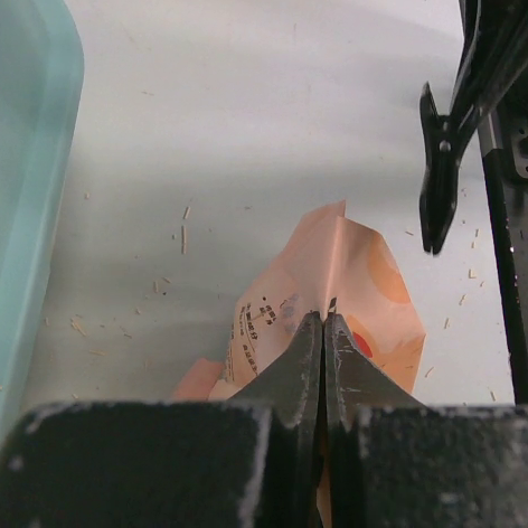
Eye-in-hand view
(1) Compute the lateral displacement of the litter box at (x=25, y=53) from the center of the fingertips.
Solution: About 13.8 cm to the left.
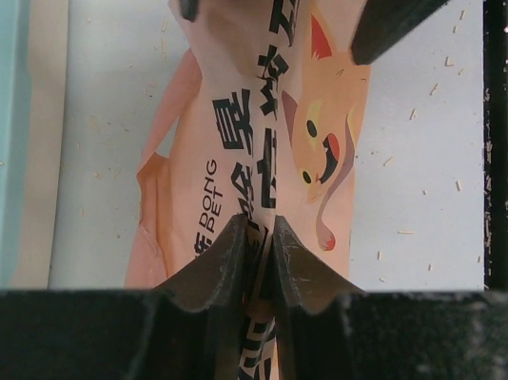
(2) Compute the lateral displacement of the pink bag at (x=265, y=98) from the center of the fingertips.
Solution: About 0.3 cm to the right.
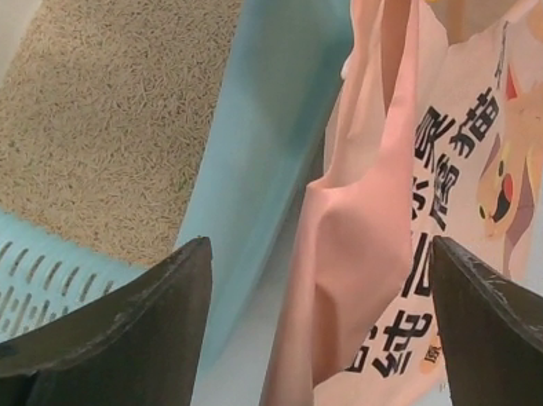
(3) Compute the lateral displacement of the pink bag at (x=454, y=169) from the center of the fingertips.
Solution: About 5.5 cm to the right.
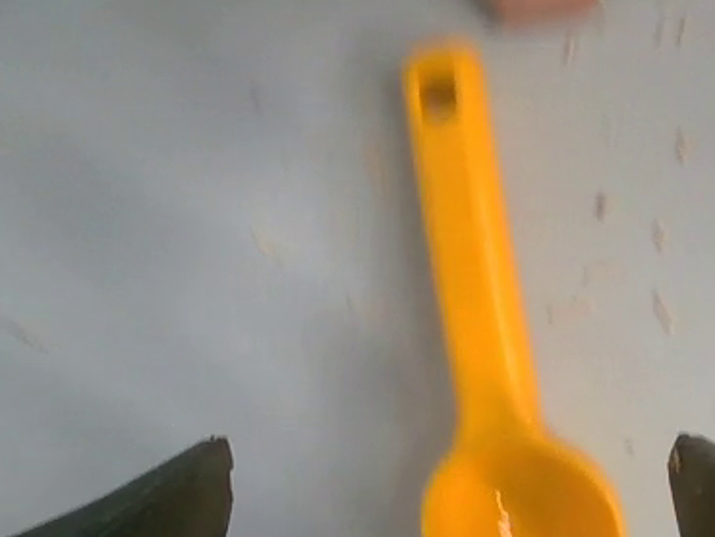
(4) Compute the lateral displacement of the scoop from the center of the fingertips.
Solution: About 2.1 cm to the right.
